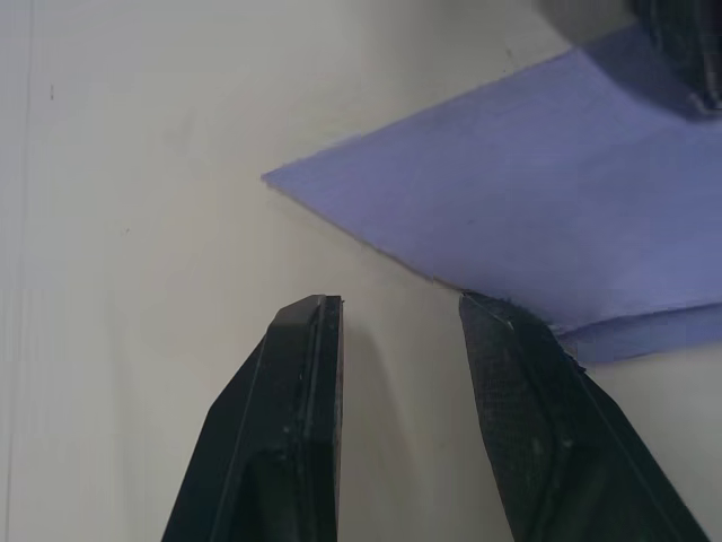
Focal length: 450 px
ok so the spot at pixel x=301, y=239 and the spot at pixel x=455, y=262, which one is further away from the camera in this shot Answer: The spot at pixel x=301, y=239
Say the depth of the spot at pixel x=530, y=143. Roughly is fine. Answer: About 11 cm
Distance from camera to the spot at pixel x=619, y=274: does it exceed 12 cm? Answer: No
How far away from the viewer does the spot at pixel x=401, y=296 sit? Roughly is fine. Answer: About 11 cm
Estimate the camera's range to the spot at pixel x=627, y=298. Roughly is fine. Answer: About 9 cm
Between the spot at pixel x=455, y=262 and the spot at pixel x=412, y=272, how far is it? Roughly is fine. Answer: About 1 cm
